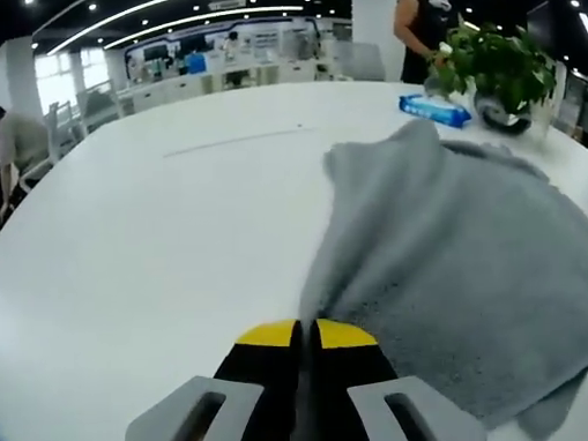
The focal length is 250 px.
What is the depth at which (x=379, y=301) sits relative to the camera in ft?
0.406

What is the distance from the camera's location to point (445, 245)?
14.5 centimetres

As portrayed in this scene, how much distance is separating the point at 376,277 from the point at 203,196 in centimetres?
19.3

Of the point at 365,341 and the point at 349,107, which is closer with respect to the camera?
the point at 365,341

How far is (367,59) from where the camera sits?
1959mm

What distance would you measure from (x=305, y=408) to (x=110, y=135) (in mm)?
823

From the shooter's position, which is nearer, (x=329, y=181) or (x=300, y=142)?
(x=329, y=181)

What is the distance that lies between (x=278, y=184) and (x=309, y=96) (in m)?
0.501

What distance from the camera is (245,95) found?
2.368 feet

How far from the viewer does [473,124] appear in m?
0.479

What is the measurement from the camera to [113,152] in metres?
0.421

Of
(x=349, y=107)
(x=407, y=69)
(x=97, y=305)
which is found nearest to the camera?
(x=97, y=305)

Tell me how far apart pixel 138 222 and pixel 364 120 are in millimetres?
421

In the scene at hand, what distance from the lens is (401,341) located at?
106 millimetres

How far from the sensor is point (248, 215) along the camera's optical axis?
219 millimetres

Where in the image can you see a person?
[424, 19]

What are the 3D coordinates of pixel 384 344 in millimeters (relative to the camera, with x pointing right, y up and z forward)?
(45, -63, 107)

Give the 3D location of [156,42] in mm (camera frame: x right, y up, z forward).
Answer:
(-3202, 4082, 3852)
